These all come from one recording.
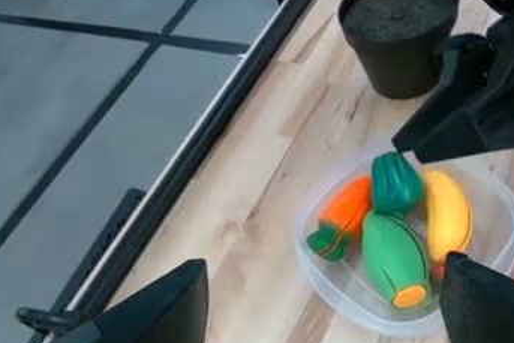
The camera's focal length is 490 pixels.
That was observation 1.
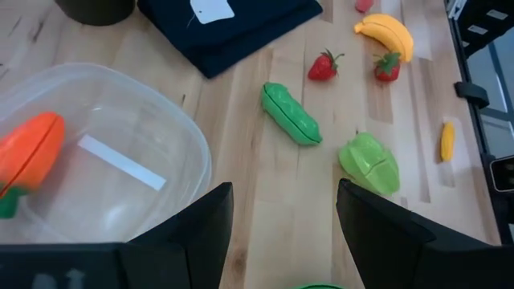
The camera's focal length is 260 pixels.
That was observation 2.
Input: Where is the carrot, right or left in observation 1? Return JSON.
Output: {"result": "right"}
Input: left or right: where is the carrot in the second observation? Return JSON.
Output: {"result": "left"}
